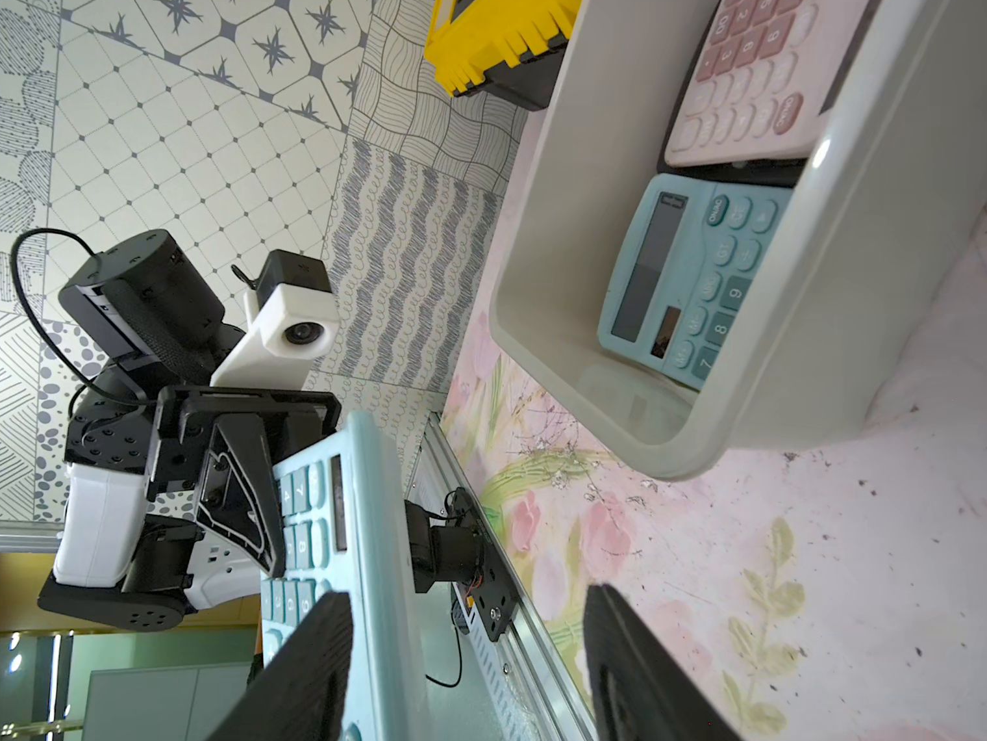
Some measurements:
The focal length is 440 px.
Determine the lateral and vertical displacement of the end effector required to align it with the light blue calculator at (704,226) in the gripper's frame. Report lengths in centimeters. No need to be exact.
16 centimetres to the right / 3 centimetres up.
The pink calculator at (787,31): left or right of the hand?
Right.
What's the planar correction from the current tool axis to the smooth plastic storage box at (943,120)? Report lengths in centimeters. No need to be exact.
18 centimetres to the right / 9 centimetres up.
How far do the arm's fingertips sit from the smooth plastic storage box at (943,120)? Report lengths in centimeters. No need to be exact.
24 centimetres.
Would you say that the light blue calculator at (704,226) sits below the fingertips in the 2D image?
No.
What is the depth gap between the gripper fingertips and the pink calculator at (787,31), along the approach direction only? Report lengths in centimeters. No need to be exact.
22 centimetres.
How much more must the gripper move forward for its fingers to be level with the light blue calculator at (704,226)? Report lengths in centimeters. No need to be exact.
23 centimetres.
